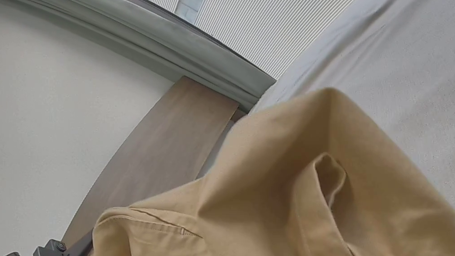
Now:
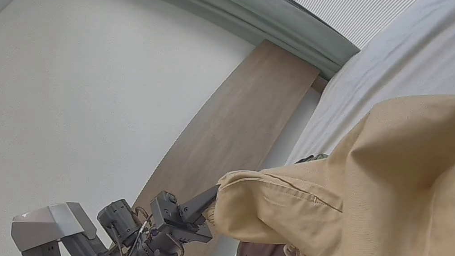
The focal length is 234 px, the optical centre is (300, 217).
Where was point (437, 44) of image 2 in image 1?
[334, 65]
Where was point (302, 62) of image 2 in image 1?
[220, 97]
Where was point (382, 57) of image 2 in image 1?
[291, 84]
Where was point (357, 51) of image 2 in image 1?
[273, 82]
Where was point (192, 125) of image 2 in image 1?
[109, 167]
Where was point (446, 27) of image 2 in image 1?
[344, 47]
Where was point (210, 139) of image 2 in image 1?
[128, 181]
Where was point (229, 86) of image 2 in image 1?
[146, 124]
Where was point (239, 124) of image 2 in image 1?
[158, 163]
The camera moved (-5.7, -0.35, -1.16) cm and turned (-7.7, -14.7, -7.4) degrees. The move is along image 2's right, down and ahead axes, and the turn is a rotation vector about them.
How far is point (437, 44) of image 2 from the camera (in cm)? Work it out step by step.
Match in image 1: (334, 65)
Lens distortion: too large to triangulate
Estimated depth ≈ 34.8 cm
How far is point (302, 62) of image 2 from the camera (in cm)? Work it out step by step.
Match in image 1: (220, 97)
Lens distortion: too large to triangulate
Estimated depth ≈ 123.0 cm
